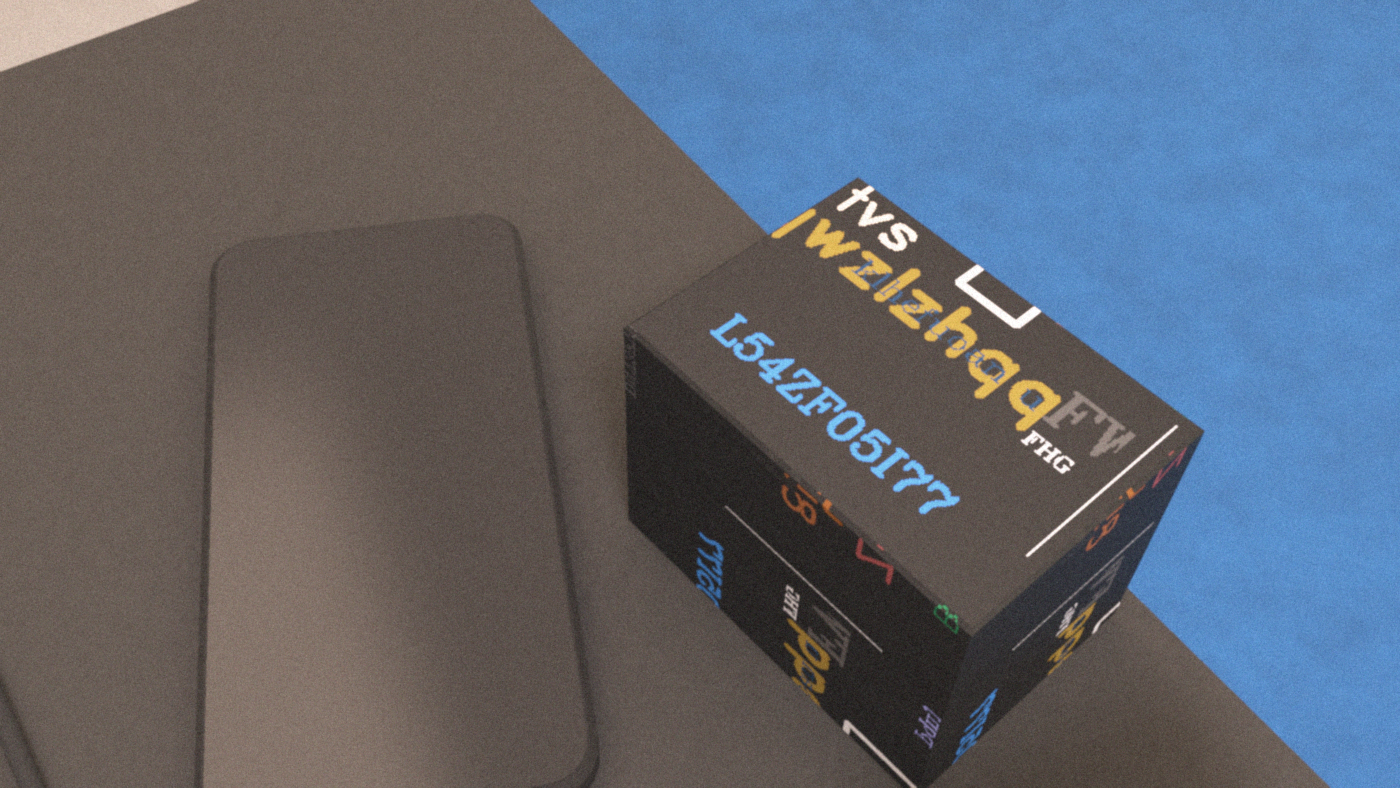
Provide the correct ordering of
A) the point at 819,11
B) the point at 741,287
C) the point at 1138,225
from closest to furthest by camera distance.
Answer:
the point at 741,287
the point at 1138,225
the point at 819,11

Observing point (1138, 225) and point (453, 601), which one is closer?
point (453, 601)

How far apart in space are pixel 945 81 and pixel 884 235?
1.364m

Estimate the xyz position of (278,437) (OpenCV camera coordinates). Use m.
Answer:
(-0.085, 0.009, 0.290)

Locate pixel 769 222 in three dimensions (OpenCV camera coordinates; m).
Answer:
(0.069, -0.169, 1.424)

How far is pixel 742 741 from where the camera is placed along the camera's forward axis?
0.261 m

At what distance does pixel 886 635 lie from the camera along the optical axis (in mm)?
229

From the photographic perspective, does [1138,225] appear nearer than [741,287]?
No

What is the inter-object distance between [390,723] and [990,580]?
10.9 cm

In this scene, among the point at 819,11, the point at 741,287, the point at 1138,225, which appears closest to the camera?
the point at 741,287

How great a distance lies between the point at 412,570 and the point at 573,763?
0.050 m

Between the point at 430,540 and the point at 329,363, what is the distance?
5.1 centimetres

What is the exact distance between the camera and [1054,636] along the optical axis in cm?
25.1

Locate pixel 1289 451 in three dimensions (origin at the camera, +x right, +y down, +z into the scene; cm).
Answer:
(51.6, 5.0, 126.3)

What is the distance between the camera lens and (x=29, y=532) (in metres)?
0.285

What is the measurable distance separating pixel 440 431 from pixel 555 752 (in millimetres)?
74

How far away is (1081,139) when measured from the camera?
59.48 inches

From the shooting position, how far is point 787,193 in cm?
145.0

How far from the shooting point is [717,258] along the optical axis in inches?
13.21

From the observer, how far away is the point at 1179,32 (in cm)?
162.7

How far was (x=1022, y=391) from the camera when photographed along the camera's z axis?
23.6cm

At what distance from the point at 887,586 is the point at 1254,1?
164.3 cm

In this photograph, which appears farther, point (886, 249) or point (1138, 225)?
point (1138, 225)
